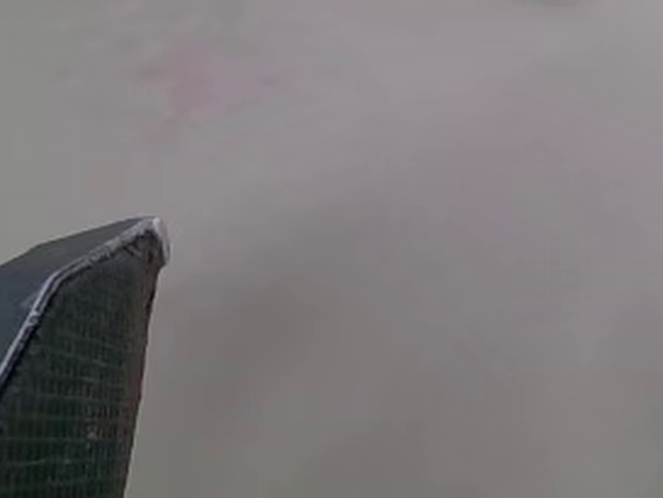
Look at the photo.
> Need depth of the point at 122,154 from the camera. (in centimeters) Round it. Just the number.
17
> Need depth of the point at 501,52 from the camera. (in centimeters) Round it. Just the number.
19
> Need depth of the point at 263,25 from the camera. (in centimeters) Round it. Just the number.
19
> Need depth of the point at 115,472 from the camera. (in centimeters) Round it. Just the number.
9
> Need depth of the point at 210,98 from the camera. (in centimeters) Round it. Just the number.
18
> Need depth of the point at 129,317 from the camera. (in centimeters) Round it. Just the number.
9
